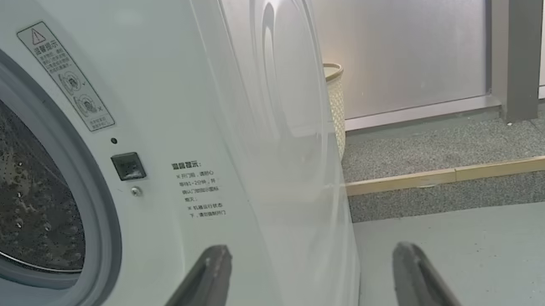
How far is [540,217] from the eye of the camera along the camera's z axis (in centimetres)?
89.1

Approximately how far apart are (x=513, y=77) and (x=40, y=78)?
3.636ft

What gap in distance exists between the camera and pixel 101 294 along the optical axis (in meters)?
0.426

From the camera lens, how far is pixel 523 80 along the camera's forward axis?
1066 millimetres

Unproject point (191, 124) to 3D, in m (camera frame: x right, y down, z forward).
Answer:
(-0.056, -0.019, 0.301)

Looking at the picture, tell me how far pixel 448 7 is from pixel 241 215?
1063 millimetres

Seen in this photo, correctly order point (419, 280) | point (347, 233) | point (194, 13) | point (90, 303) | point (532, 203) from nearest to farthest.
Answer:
point (419, 280)
point (194, 13)
point (90, 303)
point (347, 233)
point (532, 203)

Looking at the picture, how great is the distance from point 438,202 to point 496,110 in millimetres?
376

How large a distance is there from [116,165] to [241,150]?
4.42 inches

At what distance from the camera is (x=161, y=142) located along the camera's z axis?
0.312 meters

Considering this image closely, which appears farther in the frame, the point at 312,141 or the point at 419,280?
the point at 312,141

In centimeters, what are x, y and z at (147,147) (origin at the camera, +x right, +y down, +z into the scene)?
(-9.3, -0.3, 32.2)

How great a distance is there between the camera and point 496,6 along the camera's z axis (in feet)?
3.547

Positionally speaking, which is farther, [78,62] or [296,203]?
[296,203]

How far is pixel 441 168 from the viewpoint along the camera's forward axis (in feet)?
3.222

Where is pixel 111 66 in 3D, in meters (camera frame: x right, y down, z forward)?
(-0.108, -0.057, 0.297)

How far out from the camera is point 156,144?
12.36 inches

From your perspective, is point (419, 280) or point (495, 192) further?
point (495, 192)

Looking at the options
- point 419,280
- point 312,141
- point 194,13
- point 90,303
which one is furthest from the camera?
point 312,141

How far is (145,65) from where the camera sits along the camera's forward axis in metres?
0.291

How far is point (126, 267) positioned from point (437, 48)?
42.50 inches

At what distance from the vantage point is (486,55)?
1166 millimetres

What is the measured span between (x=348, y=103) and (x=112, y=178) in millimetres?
1028
